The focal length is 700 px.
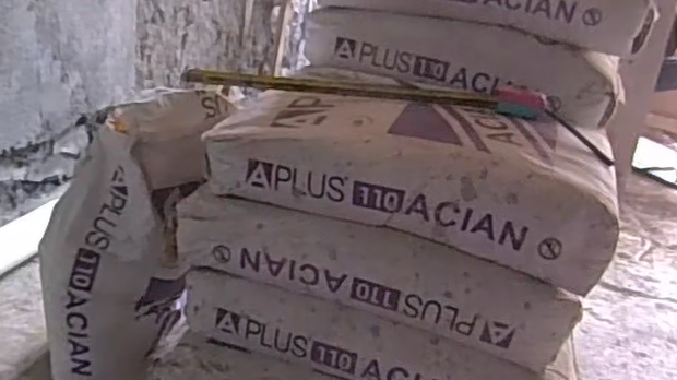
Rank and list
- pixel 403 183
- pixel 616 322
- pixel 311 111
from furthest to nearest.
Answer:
1. pixel 616 322
2. pixel 311 111
3. pixel 403 183

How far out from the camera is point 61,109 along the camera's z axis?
2146mm

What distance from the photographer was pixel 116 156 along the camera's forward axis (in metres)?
1.129

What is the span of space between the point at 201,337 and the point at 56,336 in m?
0.278

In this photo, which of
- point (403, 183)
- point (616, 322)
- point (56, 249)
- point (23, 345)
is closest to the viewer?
point (403, 183)

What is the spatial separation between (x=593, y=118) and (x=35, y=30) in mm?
1505

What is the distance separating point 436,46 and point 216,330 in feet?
2.143

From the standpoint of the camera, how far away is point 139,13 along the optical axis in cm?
252.6

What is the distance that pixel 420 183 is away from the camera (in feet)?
2.951

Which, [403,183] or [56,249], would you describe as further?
[56,249]

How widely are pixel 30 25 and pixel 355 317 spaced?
1.418 meters

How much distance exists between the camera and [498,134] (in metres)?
0.985

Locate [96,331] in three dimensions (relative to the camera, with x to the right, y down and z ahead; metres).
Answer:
(-0.408, 0.239, 1.176)

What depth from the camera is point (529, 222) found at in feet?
2.880

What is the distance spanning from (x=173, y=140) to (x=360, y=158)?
13.95 inches

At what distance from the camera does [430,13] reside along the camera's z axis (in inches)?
50.74

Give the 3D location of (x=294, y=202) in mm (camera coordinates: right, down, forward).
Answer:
(-61, 17, 954)

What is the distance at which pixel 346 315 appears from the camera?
0.991 metres

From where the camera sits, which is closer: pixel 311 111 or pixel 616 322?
pixel 311 111

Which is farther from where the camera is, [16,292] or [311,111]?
[16,292]

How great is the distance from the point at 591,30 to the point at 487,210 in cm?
54.1

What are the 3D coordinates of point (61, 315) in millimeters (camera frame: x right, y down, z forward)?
(-463, 209, 1165)

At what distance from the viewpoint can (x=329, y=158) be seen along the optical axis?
91.9 cm
